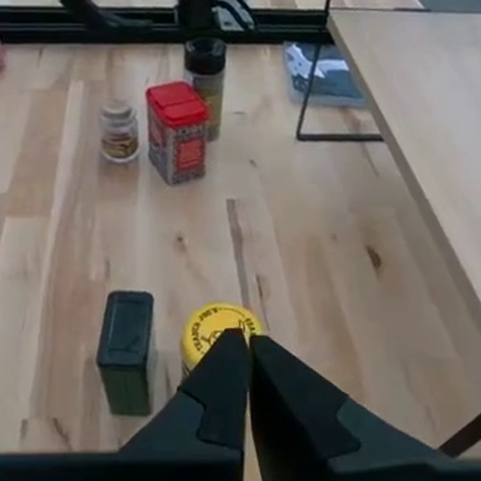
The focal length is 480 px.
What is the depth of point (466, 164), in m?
0.329
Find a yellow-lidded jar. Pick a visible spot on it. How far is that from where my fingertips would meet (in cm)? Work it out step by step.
Where the fingertips would meet: at (249, 353), depth ~ 10.9 cm
Yellow-lidded jar: at (221, 316), depth ~ 28.9 cm
Ahead = object depth - fingertip depth = 28.9 - 10.9 = 18.0 cm
Right of the fingertips ~ 0.1 cm
Down from the fingertips ~ 0.9 cm
Distance = sqrt(ahead**2 + right**2 + down**2) = sqrt(18.0**2 + 0.1**2 + 0.9**2) = 18.0 cm
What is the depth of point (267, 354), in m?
0.092
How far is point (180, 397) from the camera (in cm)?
7.3
